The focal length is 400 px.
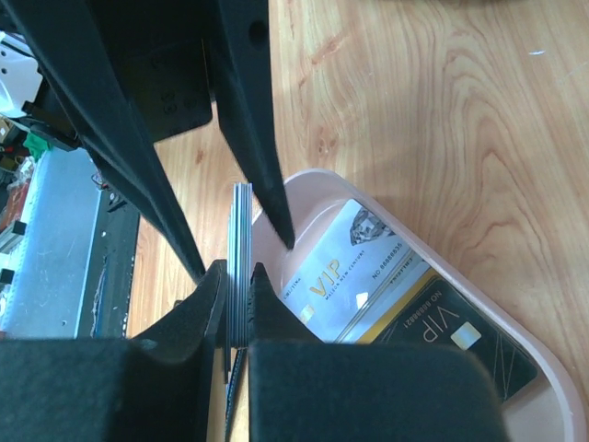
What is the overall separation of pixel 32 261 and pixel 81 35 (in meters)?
0.749

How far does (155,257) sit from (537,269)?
0.346 meters

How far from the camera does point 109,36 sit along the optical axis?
0.440ft

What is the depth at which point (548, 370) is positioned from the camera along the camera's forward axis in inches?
5.51

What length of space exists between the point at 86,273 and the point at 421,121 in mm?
470

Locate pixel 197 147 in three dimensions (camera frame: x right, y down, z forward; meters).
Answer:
(-0.108, -0.081, 0.428)

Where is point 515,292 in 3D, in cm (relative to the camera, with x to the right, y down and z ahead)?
(10.2, 3.3, 19.3)

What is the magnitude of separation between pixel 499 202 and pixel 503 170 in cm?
1.7

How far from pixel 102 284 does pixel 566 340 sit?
1.527 ft

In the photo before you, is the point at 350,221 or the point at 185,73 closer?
the point at 185,73

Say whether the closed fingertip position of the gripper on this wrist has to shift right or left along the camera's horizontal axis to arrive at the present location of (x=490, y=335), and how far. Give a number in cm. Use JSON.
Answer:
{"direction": "right", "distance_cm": 10.4}

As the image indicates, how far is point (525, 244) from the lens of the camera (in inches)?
7.74

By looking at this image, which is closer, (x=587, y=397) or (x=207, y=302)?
(x=207, y=302)

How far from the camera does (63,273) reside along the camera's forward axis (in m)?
0.582

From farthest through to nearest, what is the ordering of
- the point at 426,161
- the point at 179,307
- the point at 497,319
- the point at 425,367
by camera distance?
1. the point at 426,161
2. the point at 497,319
3. the point at 179,307
4. the point at 425,367

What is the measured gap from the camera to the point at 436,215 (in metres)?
0.229

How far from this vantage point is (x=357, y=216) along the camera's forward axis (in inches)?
9.93

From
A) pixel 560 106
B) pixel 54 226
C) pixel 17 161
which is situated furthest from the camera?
pixel 17 161

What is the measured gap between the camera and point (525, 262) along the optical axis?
194 mm

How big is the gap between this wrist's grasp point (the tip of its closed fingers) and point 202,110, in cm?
8.4

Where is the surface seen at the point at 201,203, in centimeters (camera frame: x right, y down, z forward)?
(-9.4, -1.8, 39.0)

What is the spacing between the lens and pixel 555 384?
0.138 meters

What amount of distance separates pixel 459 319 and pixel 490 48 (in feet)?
0.518

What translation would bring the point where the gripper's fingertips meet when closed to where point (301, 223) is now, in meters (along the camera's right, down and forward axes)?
(0.024, -0.017, 0.132)

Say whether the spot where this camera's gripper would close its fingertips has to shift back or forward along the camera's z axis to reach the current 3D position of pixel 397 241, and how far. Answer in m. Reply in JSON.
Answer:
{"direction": "forward", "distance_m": 0.082}

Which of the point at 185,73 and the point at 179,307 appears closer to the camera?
the point at 179,307

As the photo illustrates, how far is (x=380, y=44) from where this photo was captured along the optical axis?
0.296m
